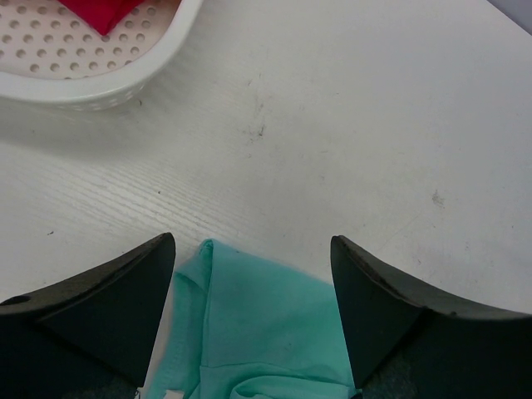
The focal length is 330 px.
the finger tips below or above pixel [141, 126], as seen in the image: below
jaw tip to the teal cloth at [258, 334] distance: 5.2 in
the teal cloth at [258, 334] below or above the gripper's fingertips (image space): below
